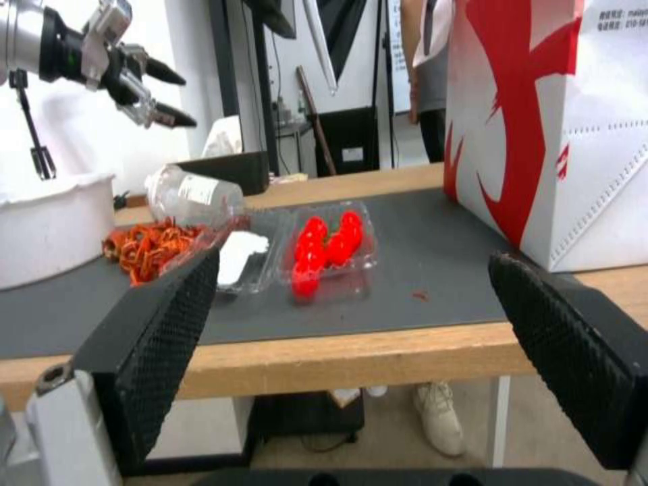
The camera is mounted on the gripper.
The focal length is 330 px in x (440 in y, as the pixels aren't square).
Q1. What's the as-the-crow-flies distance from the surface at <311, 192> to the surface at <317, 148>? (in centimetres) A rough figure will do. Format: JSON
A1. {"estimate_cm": 201}

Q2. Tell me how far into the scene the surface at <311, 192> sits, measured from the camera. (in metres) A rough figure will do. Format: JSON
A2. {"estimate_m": 0.76}

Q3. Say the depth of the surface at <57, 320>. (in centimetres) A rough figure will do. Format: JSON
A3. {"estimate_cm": 37}

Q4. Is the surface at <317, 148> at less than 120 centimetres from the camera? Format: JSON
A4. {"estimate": false}

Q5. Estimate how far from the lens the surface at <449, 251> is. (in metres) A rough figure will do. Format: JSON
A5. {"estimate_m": 0.42}

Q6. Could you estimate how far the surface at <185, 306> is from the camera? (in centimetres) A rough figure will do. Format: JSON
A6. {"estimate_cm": 9}

